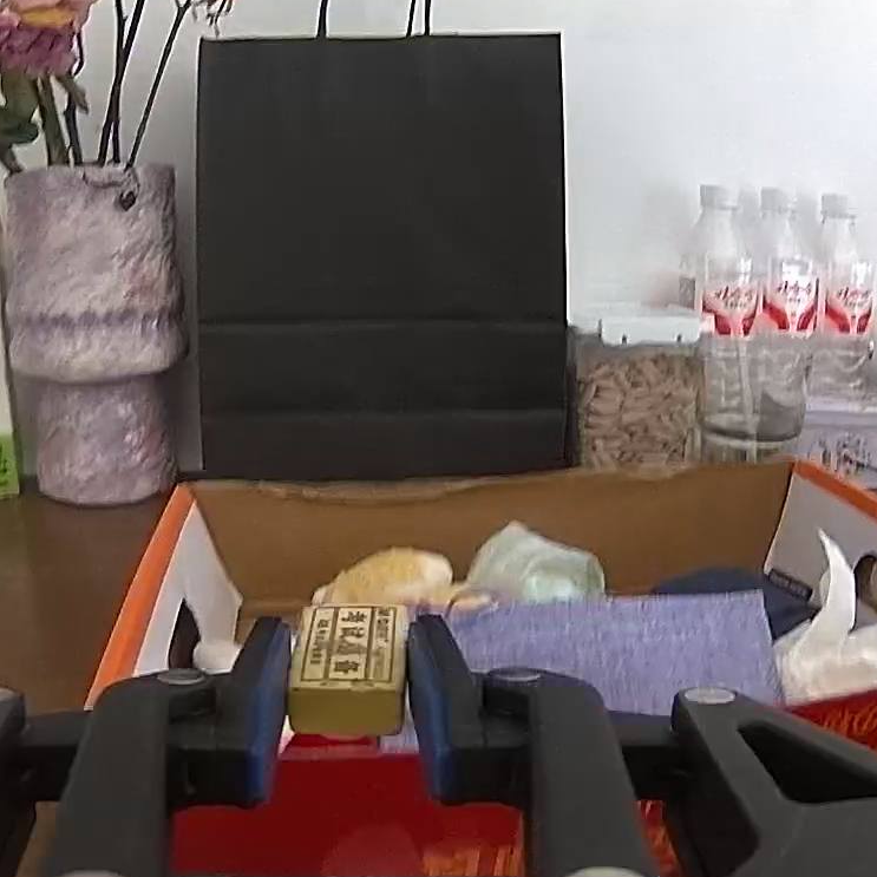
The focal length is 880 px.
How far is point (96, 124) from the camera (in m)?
0.62
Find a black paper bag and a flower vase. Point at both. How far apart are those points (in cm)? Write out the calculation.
Black paper bag: pixel (380, 196), depth ≈ 58.8 cm
Flower vase: pixel (98, 329), depth ≈ 58.8 cm
Gap across the image ≈ 21.4 cm
Depth gap = 58.8 − 58.8 = 0.0 cm
Distance = √(gap across the image² + depth gap²) = √(21.4² + 0.0²) = 21.4 cm
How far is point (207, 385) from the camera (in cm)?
60.6
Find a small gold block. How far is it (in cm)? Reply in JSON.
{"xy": [347, 654], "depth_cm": 13.1}
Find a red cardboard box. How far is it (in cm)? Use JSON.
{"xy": [236, 554], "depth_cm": 43.9}
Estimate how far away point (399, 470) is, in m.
0.62
